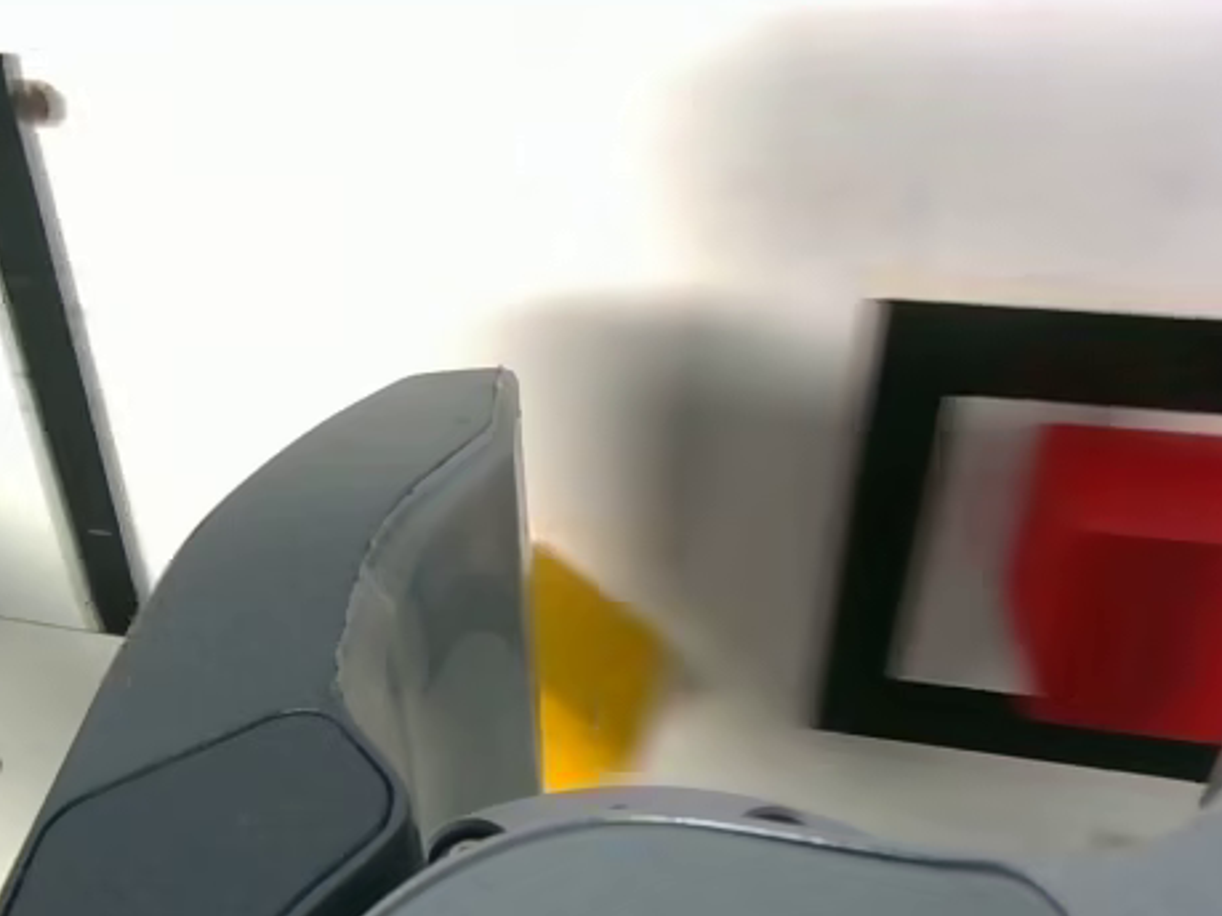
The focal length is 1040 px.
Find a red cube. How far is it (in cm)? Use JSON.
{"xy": [1162, 555], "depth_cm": 16.4}
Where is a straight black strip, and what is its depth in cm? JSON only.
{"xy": [1, 161], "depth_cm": 22.1}
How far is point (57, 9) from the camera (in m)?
0.201
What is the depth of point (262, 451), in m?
0.242
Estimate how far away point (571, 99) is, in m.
0.187
